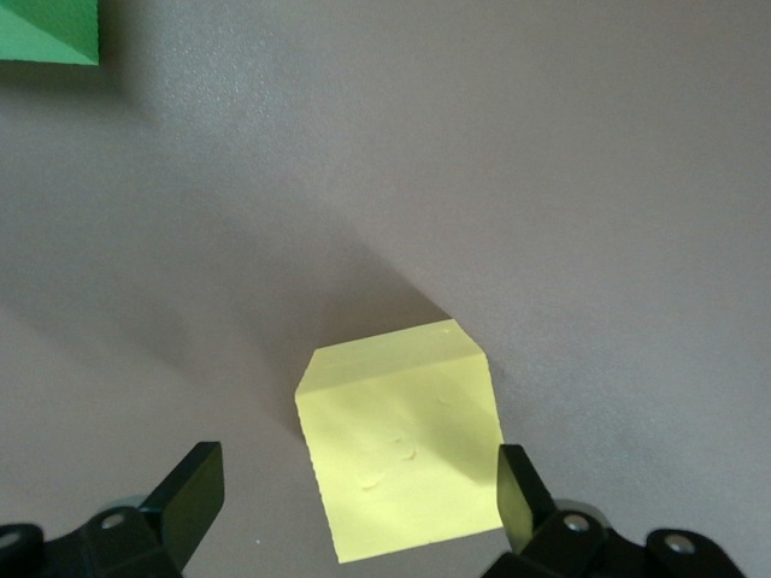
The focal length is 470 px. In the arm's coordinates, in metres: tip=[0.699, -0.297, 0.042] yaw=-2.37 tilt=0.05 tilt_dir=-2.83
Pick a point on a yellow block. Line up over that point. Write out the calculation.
Yellow block: pixel (404, 452)
Spot straight below the gripper: (360, 470)
Error right in the image ≈ 0.015 m
Error up in the image ≈ 0.013 m
Image right, in the arm's axes = (cos(yaw), sin(yaw)) = (cos(-2.37), sin(-2.37)) = (-0.717, -0.697)
Image up, in the arm's axes = (-sin(yaw), cos(yaw)) = (0.697, -0.717)
Move = error right * image right + error up * image up = 0.015 * (-0.717, -0.697) + 0.013 * (0.697, -0.717) = (-0.002, -0.020) m
Target = tip + move = (0.699, -0.297) + (-0.002, -0.020) = (0.697, -0.317) m
Distance to move = sqrt((-0.002)^2 + (-0.020)^2) = 0.02010 m
Already lined up (within 0.02 m)? 0.02010 >= 0.02, so no
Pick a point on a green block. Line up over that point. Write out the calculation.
Green block: pixel (48, 31)
Spot straight below the gripper: (360, 470)
Error right in the image ≈ -0.103 m
Error up in the image ≈ 0.155 m
Image right, in the arm's axes = (cos(yaw), sin(yaw)) = (cos(-2.37), sin(-2.37)) = (-0.717, -0.697)
Image up, in the arm's axes = (-sin(yaw), cos(yaw)) = (0.697, -0.717)
Move = error right * image right + error up * image up = -0.103 * (-0.717, -0.697) + 0.155 * (0.697, -0.717) = (0.182, -0.039) m
Target = tip + move = (0.699, -0.297) + (0.182, -0.039) = (0.881, -0.336) m
Distance to move = sqrt(0.182^2 + (-0.039)^2) = 0.186 m
Already lined up (within 0.02 m)? 0.186 >= 0.02, so no
